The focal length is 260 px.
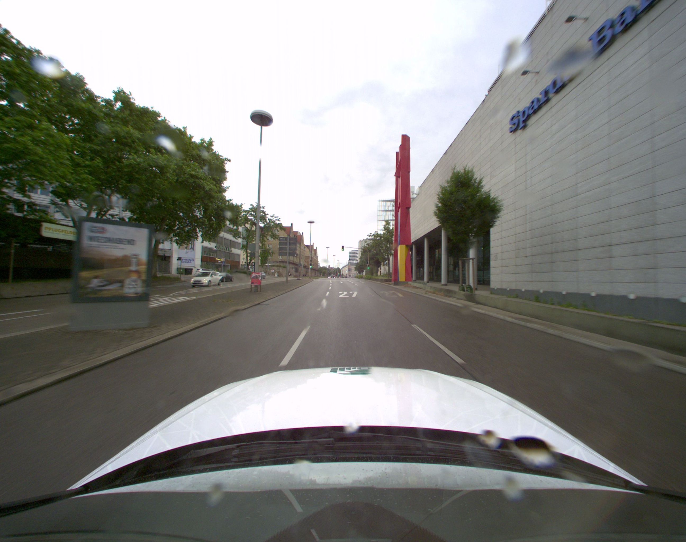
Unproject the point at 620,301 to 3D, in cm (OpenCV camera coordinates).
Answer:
(1067, 124, 1005)

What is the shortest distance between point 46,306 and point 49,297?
6.05 metres

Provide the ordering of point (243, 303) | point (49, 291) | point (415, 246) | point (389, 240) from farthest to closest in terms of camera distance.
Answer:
point (415, 246) → point (389, 240) → point (49, 291) → point (243, 303)

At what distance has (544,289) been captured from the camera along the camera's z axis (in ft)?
46.1

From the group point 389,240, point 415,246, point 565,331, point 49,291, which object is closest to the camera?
point 565,331

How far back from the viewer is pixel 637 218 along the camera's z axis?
31.2 feet

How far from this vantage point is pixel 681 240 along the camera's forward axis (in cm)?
821

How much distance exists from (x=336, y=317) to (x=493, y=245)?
52.2ft

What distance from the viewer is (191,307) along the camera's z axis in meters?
9.60

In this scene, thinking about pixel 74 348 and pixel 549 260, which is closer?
pixel 74 348

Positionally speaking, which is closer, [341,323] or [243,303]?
[341,323]

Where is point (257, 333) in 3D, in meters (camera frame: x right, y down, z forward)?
(-2.26, 1.58, 6.39)

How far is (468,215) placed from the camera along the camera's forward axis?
1436 cm

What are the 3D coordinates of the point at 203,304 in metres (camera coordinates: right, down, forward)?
(-5.86, 1.41, 10.40)

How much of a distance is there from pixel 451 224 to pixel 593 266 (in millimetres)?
6303

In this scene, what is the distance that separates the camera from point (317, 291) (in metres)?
19.6

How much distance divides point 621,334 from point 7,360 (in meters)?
11.0

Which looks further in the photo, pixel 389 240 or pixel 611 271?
pixel 389 240

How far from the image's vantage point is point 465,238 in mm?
14095

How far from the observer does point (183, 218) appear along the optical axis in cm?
3136

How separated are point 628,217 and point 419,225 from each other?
31.3 m

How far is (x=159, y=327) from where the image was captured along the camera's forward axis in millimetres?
6582

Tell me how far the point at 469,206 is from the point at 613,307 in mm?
7219
